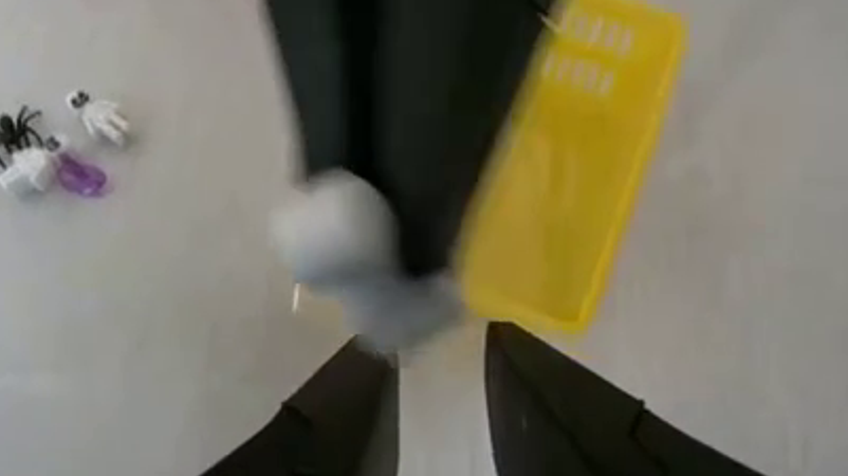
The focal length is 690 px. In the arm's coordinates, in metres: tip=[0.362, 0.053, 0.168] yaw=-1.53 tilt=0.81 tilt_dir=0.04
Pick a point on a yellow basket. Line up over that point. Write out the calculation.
Yellow basket: at (576, 147)
Going straight down, the gripper lands at: (445, 350)
Error right in the picture ≈ 0.080 m
Error up in the picture ≈ 0.146 m
Picture right, in the arm's axes = (cos(yaw), sin(yaw)) = (cos(-1.53), sin(-1.53)) = (0.041, -0.999)
Picture up, in the arm's axes = (-sin(yaw), cos(yaw)) = (0.999, 0.041)
Move = error right × picture right + error up × picture up = 0.080 × (0.041, -0.999) + 0.146 × (0.999, 0.041) = (0.149, -0.074) m
New position = tip + move = (0.362, 0.053) + (0.149, -0.074) = (0.511, -0.021) m
Length of the move = √(0.149² + (-0.074)²) = 0.166 m
Lined up before the move (within 0.02 m)? 0.166 ≥ 0.02, so no
